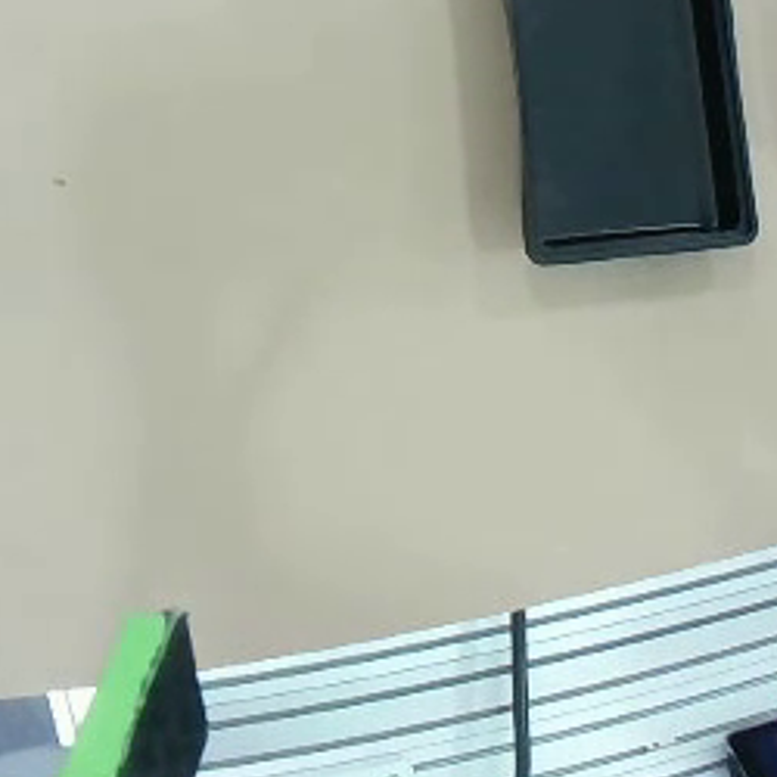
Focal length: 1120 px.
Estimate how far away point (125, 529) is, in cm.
57.3
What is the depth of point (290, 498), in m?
0.595
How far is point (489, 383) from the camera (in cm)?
62.3
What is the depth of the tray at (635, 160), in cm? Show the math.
Physical size ≈ 12.8 cm
Opposite edges: (519, 96), (736, 75)
Apparent size = √((736 − 519)² + (96 − 75)²) = 218 px
Depth = focal length × physical size ÷ apparent size = 1120 × 12.8 ÷ 218 = 65.8 cm
